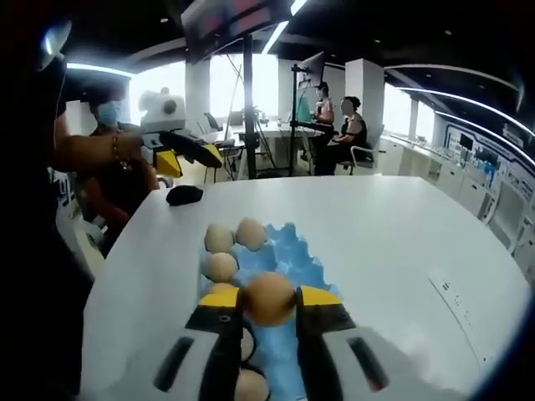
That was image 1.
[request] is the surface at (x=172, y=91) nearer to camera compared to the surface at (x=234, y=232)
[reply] No.
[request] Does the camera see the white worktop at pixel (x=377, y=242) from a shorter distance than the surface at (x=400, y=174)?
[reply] Yes.
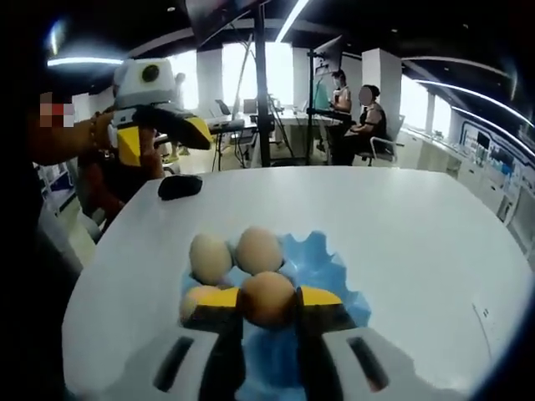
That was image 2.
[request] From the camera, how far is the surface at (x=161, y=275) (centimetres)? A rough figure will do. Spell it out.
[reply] Seventeen centimetres.
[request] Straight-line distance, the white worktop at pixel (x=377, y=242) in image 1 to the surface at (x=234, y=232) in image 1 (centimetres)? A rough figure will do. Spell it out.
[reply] Twenty-six centimetres.
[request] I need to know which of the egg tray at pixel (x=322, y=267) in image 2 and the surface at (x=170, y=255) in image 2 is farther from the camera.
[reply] The surface at (x=170, y=255) in image 2.
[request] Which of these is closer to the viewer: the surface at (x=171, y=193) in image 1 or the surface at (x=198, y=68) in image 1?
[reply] The surface at (x=171, y=193) in image 1.
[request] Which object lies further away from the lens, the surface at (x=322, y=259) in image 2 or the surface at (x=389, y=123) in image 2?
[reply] The surface at (x=389, y=123) in image 2.
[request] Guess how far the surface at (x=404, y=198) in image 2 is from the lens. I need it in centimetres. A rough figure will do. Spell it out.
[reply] Thirty-one centimetres.
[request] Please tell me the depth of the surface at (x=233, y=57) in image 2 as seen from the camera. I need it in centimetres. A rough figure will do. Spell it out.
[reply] Two hundred eighty-five centimetres.
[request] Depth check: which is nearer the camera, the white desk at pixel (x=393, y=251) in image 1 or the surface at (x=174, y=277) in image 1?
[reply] The surface at (x=174, y=277) in image 1.
